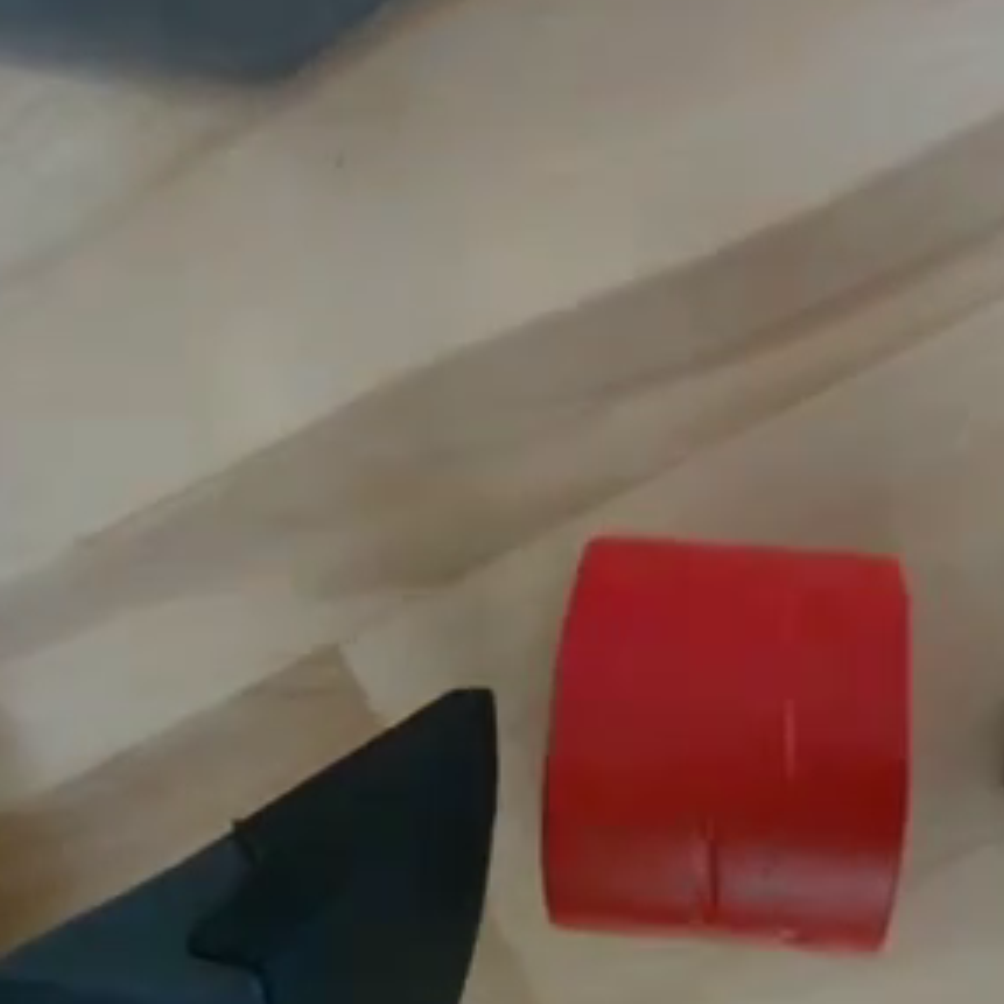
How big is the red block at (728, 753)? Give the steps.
True span ≈ 3.5 cm
Edge pixels: (715, 931), (744, 547)
Span in pixels = √((744 - 715)² + (931 - 547)²) = 385 px
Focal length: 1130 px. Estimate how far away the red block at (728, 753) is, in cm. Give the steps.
Depth = focal length × true span / span in pixels = 1130 × 3.5 / 385 = 10.3 cm
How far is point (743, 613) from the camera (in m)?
0.101
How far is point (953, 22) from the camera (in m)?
0.104
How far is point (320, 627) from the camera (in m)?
0.118
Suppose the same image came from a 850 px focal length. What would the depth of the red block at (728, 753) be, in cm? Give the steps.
Depth = focal length × true span / span in pixels = 850 × 3.5 / 385 = 7.7 cm
